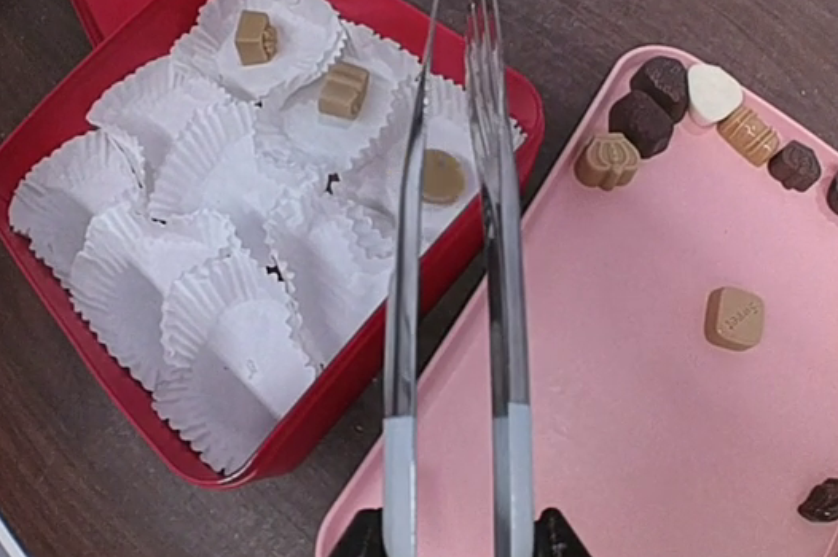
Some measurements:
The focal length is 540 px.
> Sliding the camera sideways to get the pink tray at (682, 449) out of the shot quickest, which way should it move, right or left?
left
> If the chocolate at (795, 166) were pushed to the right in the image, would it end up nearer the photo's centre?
no
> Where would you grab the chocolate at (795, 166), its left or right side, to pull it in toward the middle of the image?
left
